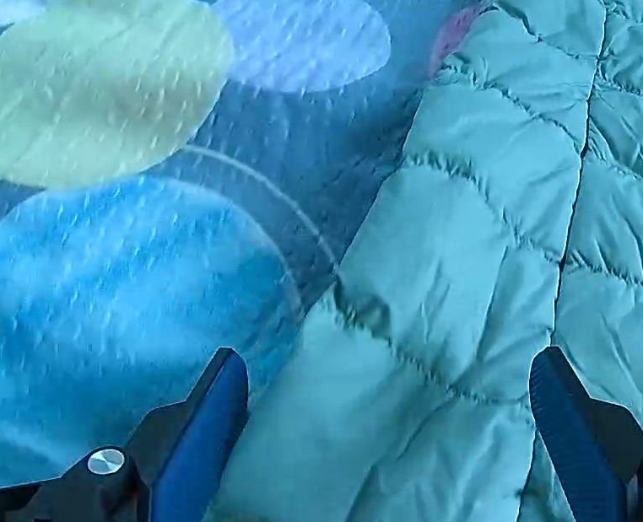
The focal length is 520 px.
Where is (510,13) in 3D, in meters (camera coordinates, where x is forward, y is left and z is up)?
(0.190, -0.077, 0.104)

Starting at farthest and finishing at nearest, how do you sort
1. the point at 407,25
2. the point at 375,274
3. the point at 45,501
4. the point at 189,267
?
the point at 407,25 → the point at 189,267 → the point at 375,274 → the point at 45,501

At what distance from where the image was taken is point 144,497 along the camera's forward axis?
72mm

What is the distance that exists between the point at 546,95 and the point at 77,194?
163 millimetres

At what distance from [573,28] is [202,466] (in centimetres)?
21.7

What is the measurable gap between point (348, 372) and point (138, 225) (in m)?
0.075

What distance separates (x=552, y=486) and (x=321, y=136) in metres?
0.126

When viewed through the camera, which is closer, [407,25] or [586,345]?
[586,345]

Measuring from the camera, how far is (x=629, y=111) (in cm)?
17.9

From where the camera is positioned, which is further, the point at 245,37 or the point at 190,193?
the point at 245,37

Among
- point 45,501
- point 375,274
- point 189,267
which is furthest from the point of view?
point 189,267

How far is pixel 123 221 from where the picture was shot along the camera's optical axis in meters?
0.145

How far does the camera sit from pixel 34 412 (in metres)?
0.117

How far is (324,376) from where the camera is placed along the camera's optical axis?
11.3cm

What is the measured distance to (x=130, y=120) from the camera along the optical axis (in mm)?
161

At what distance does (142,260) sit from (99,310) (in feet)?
0.063

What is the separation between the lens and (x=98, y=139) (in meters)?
0.156

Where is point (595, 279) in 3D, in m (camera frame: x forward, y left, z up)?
(0.142, -0.082, -0.007)

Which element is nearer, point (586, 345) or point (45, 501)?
point (45, 501)

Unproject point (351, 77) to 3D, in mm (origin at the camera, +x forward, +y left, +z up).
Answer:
(182, -10, 67)

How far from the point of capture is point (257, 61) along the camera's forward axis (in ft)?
0.588

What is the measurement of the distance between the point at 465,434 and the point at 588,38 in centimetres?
17.9

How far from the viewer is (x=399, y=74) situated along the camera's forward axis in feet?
0.611
